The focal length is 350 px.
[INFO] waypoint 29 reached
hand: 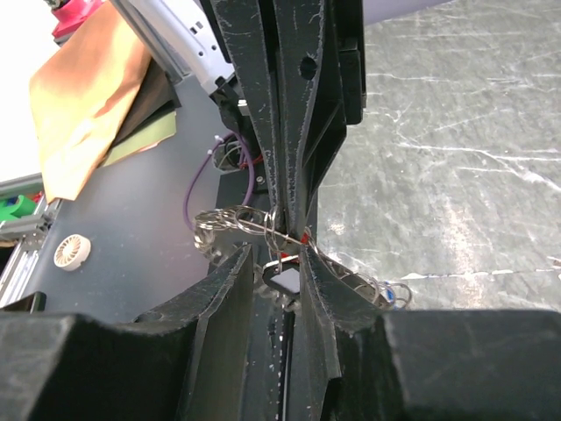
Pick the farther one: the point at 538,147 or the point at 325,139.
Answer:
the point at 538,147
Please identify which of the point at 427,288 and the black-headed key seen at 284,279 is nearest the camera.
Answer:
the black-headed key seen at 284,279
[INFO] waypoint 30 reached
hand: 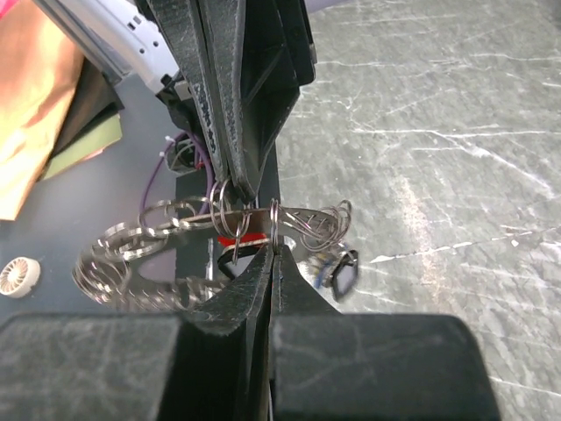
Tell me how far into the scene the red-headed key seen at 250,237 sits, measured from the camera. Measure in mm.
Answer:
147 mm
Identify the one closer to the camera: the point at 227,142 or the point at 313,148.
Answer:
the point at 227,142
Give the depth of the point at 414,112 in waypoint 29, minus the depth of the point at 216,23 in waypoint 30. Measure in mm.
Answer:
382 mm
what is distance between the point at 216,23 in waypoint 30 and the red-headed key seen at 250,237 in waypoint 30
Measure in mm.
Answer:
84 mm
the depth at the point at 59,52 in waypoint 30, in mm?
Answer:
725 mm
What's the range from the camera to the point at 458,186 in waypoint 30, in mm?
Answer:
412 mm
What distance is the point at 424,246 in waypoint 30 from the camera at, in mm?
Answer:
392 mm
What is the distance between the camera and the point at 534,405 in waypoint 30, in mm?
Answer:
301 mm
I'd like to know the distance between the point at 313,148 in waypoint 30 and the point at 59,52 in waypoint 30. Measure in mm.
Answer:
619 mm
